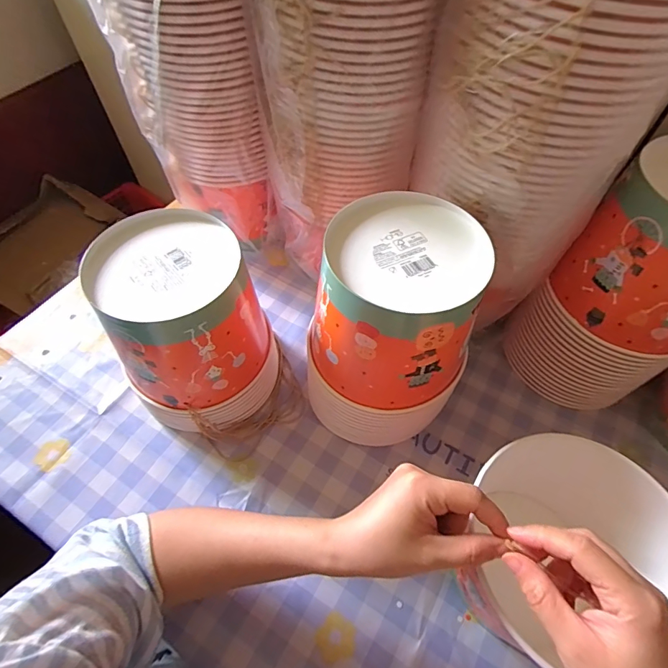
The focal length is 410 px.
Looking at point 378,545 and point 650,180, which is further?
point 650,180

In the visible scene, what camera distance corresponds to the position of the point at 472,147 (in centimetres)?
31.2

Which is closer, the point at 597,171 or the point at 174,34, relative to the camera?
the point at 597,171

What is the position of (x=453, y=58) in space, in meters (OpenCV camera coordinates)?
(0.084, -0.194, 0.290)

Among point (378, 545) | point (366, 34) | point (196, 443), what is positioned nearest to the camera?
point (378, 545)

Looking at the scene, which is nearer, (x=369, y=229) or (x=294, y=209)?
(x=369, y=229)

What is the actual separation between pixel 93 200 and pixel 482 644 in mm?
1182

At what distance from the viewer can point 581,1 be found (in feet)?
0.75

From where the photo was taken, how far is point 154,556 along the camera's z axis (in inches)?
12.42

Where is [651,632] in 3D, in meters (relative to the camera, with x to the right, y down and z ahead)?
(0.159, 0.150, 0.206)

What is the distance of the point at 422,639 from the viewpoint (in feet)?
1.22

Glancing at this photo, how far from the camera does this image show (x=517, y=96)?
272 mm

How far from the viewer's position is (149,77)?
41.5cm

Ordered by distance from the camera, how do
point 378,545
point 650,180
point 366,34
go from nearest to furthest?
point 378,545, point 366,34, point 650,180

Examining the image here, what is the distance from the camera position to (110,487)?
43.4 centimetres

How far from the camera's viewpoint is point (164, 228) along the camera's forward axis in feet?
1.26

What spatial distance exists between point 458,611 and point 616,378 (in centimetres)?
29.3

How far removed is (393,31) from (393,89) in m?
0.04

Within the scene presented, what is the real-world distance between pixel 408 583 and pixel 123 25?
594 millimetres

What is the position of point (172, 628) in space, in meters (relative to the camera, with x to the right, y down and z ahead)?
(-0.142, 0.259, 0.362)

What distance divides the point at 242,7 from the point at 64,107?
86.7 cm

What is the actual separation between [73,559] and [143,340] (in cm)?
16.8

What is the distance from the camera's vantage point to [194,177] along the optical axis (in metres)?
0.49
